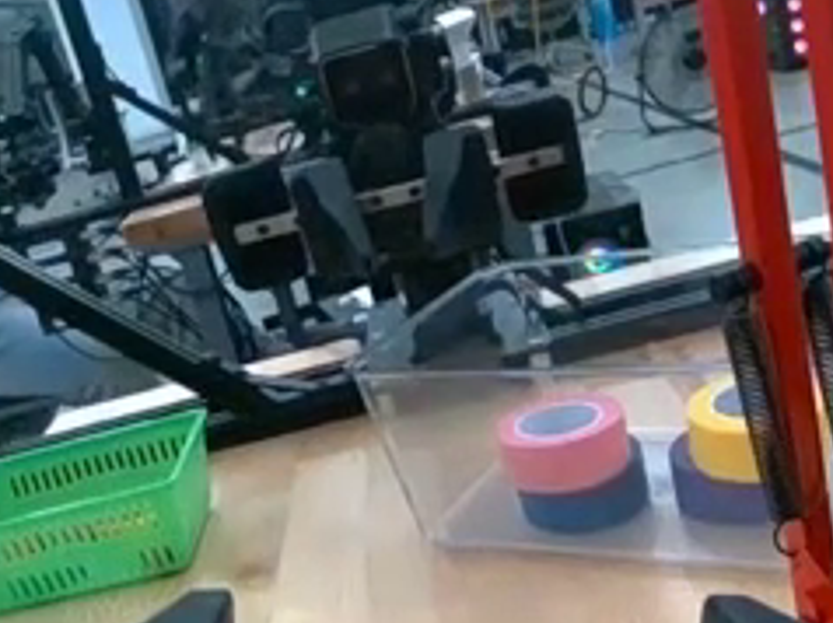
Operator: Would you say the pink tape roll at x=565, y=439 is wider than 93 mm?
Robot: No.
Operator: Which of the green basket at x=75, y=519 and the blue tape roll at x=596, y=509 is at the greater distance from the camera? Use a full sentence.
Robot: Given the green basket at x=75, y=519 and the blue tape roll at x=596, y=509, the farther one from the lens is the green basket.
